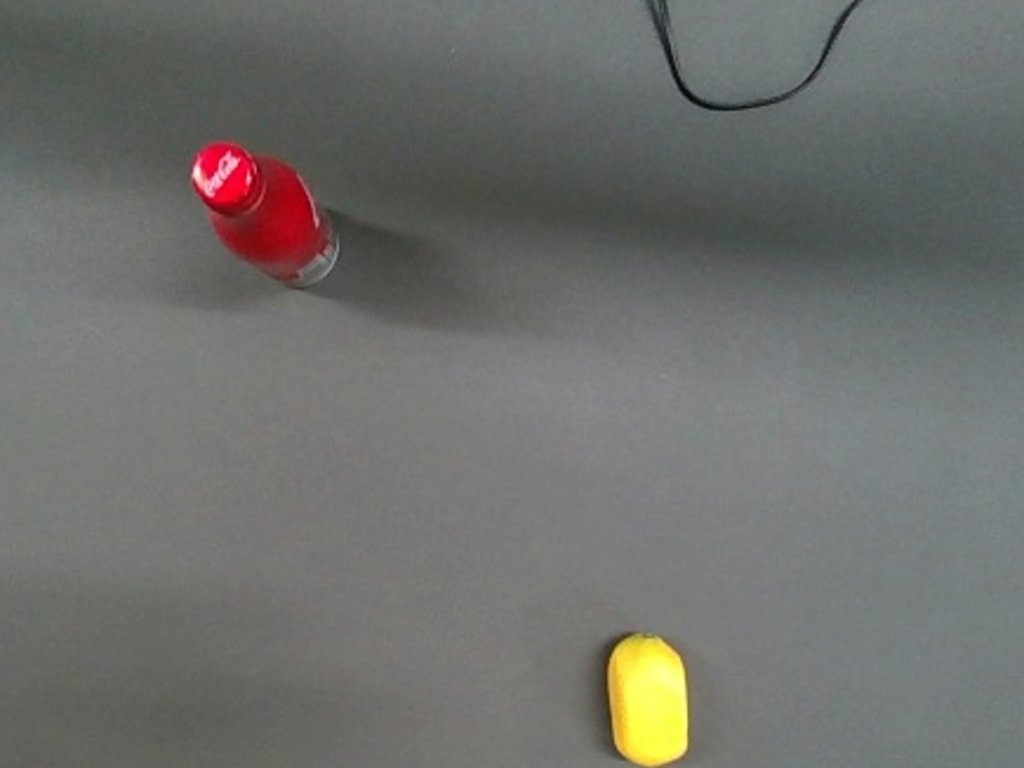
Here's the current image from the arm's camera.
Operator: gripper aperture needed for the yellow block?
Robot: 4.4 centimeters.
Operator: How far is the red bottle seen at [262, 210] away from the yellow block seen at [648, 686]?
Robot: 34.8 centimeters.
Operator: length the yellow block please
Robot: 7.8 centimeters.
